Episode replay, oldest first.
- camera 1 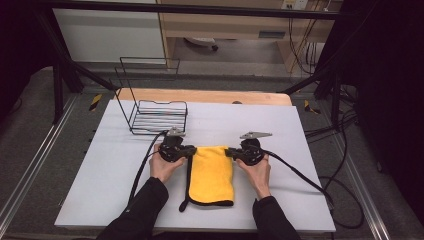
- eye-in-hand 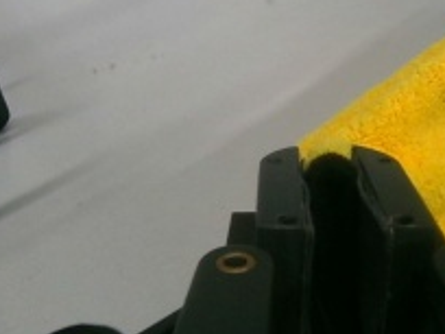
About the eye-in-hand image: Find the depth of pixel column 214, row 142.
16.1cm
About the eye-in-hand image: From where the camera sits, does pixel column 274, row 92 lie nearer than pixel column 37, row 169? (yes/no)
no
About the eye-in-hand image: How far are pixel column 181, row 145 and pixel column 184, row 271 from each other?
4.3cm
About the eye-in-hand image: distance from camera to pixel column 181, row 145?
15.9cm
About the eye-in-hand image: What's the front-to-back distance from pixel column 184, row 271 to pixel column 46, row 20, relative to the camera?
4.2cm
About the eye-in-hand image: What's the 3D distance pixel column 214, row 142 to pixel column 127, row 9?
6.8cm
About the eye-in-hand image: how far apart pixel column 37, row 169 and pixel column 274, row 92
8.3cm
